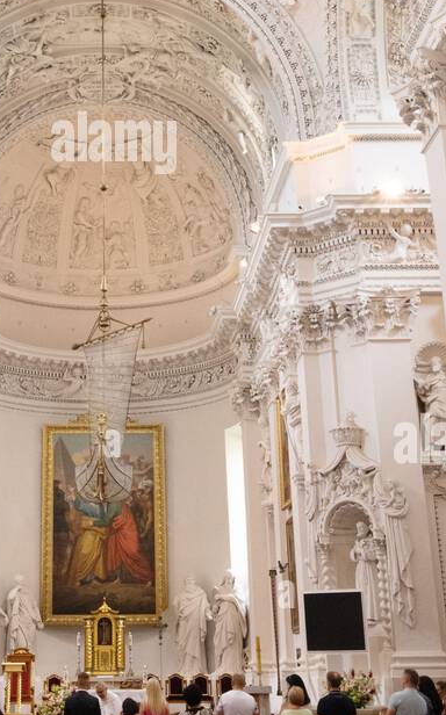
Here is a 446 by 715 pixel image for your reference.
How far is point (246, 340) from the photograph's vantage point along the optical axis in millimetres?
25219

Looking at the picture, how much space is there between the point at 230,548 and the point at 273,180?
1135 centimetres

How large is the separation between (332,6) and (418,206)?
390 cm

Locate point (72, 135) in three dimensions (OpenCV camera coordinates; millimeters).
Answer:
(-3597, -5324, 27281)

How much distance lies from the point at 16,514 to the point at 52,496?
1020 mm

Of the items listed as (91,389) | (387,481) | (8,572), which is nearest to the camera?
(387,481)

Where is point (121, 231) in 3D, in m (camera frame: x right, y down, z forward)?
(-2.68, -3.33, 30.50)

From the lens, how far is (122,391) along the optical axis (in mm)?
22628

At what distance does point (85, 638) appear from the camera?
91.9ft

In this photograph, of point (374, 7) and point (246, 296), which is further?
point (246, 296)

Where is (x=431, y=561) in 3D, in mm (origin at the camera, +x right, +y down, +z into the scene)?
(2879, 2794, 17076)

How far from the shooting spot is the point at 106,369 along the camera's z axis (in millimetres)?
22304

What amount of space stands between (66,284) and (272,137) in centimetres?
1059

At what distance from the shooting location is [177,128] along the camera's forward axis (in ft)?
87.7

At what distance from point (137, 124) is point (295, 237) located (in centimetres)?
904

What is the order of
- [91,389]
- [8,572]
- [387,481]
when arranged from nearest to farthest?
[387,481] < [91,389] < [8,572]

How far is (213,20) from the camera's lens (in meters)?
21.0

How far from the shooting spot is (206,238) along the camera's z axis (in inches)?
1174

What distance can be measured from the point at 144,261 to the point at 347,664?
1558 cm

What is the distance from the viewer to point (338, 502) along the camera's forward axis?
58.1 ft

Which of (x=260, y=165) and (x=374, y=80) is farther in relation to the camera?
(x=260, y=165)

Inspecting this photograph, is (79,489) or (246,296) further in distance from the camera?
(79,489)

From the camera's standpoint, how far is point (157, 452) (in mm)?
30596
